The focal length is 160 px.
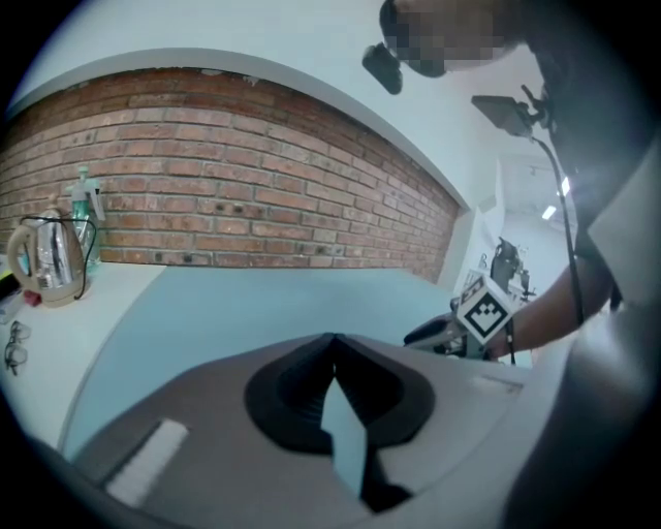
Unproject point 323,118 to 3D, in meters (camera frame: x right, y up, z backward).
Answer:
(-0.027, 0.542, -0.481)

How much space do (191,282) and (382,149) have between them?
3.064ft

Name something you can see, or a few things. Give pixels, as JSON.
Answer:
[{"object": "spray bottle", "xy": [83, 196]}, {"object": "kettle", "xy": [46, 262]}]

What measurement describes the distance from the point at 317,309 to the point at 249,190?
0.434 meters

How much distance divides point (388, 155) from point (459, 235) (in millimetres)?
1255

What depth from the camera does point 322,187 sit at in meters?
0.582

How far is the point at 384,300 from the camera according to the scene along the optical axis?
0.519 metres

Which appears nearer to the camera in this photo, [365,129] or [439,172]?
[365,129]

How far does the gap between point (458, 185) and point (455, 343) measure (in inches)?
47.02

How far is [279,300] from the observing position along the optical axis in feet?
1.313

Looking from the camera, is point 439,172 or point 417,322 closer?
point 417,322

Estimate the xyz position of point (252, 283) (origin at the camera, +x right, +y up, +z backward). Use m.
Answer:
(-0.239, -0.075, -0.447)

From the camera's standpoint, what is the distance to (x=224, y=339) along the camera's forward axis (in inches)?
9.13

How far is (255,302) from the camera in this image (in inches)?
14.34

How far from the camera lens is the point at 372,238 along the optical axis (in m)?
0.796

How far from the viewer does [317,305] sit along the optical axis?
0.415 meters

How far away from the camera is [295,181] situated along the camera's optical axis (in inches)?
20.67

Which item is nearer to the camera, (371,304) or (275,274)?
(371,304)
